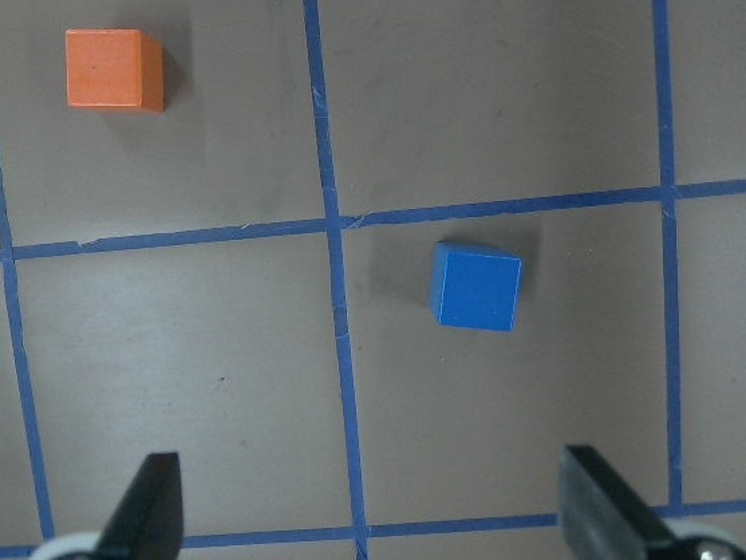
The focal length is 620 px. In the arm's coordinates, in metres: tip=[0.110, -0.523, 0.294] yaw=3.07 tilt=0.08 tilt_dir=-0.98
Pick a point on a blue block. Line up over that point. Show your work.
Blue block: at (476, 279)
Spot straight below the gripper: (358, 297)
Offset right in the image ≈ 0.075 m
Offset up in the image ≈ 0.019 m
Image right, in the arm's axes = (cos(yaw), sin(yaw)) = (cos(3.07), sin(3.07)) = (-0.997, 0.072)
Image up, in the arm's axes = (-sin(yaw), cos(yaw)) = (-0.072, -0.997)
Move = offset right · image right + offset up · image up = 0.075 · (-0.997, 0.072) + 0.019 · (-0.072, -0.997) = (-0.076, -0.014) m
New position = tip + move = (0.110, -0.523) + (-0.076, -0.014) = (0.034, -0.537) m
Length of the move = √((-0.076)² + (-0.014)²) = 0.077 m
Already lined up (within 0.02 m)? 0.077 ≥ 0.02, so no
